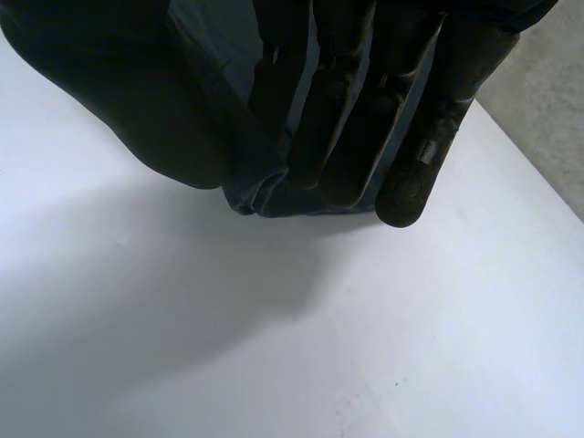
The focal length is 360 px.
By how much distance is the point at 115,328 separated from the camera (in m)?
0.125

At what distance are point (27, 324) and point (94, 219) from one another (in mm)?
45

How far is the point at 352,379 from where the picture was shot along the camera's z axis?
0.532 feet

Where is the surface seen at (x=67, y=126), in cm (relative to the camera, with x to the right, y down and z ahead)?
(-10.0, -4.1, 16.2)

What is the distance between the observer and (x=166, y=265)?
0.146 metres

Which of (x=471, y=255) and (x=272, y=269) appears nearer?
(x=272, y=269)

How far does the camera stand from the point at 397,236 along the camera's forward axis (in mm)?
245

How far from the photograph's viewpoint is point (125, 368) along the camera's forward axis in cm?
11.9

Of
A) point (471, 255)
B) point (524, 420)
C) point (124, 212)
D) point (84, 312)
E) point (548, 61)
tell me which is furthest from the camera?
point (548, 61)

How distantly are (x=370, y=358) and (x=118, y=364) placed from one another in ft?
0.369

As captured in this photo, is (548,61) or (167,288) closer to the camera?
(167,288)

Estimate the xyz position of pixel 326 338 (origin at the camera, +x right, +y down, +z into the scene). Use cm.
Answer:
(1.7, 5.7, 16.8)

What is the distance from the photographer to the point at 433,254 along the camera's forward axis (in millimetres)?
255

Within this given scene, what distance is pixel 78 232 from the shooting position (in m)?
0.137

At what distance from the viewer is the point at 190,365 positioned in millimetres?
130

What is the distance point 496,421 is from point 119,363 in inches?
7.77

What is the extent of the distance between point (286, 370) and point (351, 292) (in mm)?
61

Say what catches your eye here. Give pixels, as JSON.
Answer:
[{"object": "cloth", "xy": [250, 179]}]
